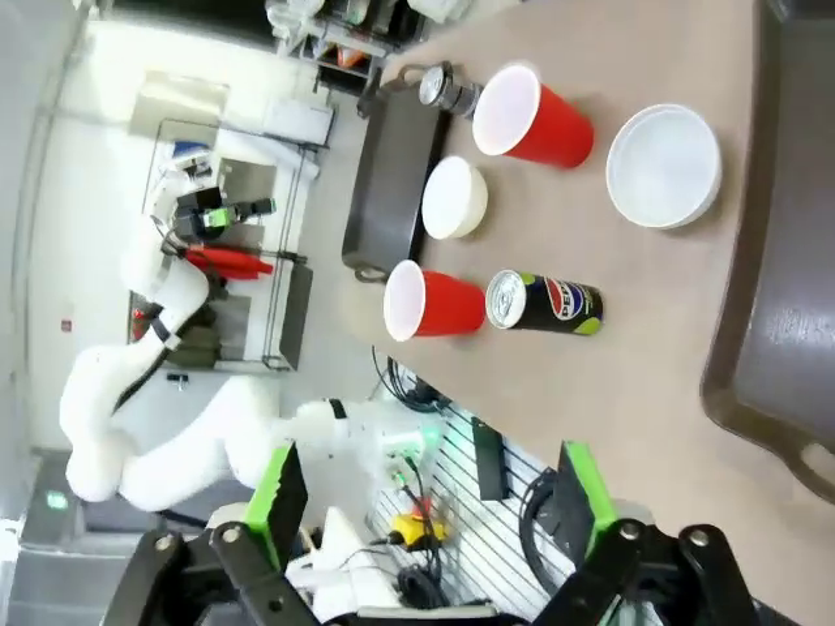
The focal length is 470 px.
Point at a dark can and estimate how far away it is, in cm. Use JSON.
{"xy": [523, 300], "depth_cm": 39.3}
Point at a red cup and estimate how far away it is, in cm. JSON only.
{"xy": [427, 303], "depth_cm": 54.4}
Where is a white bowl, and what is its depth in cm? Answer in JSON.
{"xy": [666, 162], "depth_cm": 39.4}
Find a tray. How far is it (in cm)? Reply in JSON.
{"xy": [770, 372], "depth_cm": 29.8}
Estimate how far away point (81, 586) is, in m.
2.219
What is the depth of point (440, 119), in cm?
69.9
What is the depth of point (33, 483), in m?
2.803
